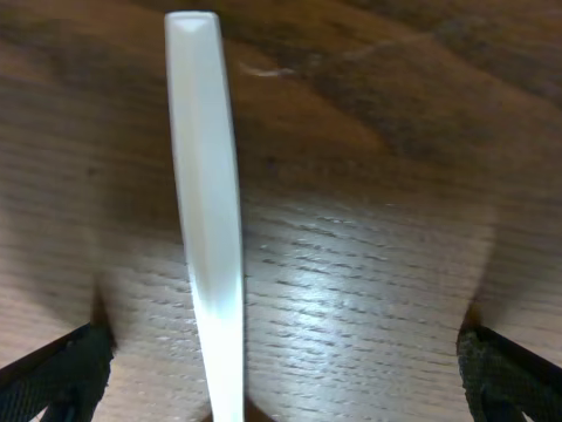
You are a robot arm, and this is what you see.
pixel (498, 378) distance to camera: 79 millimetres
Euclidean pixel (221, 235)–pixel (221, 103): 27 millimetres
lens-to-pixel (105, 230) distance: 81 millimetres
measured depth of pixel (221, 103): 67 millimetres
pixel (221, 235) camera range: 80 millimetres
